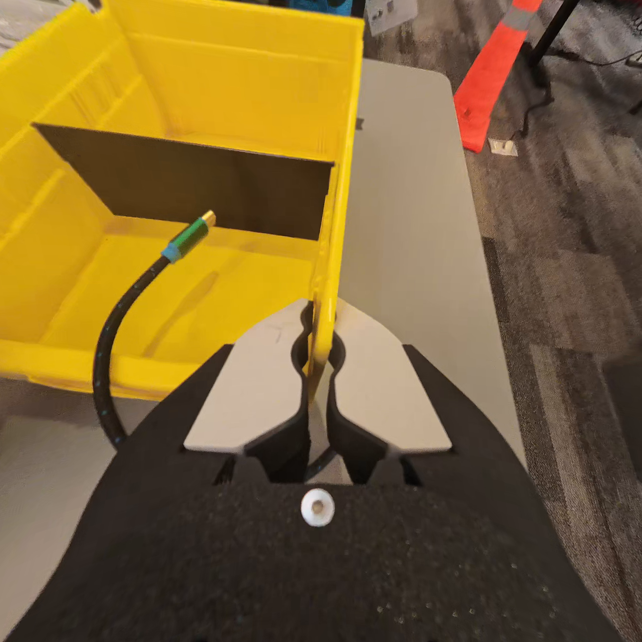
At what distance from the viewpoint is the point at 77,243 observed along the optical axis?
0.689 ft

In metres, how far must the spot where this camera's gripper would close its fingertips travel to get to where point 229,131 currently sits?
0.259

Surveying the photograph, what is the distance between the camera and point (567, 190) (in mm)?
1395

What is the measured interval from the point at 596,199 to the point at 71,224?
207.7 centimetres

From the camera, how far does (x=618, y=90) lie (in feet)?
6.226

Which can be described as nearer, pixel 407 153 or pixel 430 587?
pixel 430 587

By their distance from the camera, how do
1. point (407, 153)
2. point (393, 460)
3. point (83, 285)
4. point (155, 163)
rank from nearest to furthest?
point (393, 460) → point (155, 163) → point (83, 285) → point (407, 153)

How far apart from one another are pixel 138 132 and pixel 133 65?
52 mm

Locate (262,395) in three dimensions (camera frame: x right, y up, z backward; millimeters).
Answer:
(-16, -21, -76)

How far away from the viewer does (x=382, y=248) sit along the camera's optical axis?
26.8cm

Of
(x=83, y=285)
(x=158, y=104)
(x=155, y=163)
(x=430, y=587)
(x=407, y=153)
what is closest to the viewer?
(x=430, y=587)

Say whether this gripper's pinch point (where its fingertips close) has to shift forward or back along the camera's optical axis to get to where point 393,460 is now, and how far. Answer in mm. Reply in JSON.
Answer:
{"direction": "back", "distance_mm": 83}

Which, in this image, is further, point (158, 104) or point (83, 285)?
point (158, 104)

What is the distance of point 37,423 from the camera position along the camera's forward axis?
0.177m

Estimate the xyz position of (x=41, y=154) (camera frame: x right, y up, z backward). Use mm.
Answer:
(-186, 111, -179)

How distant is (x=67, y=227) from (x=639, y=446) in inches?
57.18

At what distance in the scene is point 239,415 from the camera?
7.0cm

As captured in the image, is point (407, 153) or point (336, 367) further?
point (407, 153)

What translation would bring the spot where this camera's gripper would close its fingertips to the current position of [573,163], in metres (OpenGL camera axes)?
(1.405, 0.865, -1.354)

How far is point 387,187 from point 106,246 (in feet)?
0.923

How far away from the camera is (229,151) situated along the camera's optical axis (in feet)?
0.578

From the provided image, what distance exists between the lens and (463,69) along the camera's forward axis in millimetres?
1801

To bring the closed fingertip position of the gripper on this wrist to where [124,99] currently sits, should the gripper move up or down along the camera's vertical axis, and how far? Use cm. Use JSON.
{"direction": "up", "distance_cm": 18.2}

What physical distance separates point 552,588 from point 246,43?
0.347m

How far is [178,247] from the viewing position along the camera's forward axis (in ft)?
0.529

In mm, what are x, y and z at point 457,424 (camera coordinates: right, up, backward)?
(35, -26, -68)
